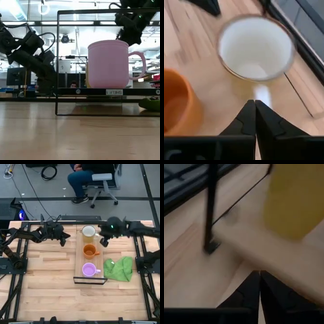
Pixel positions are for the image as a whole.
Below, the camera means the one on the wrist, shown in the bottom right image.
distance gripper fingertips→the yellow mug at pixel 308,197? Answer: roughly 10 cm
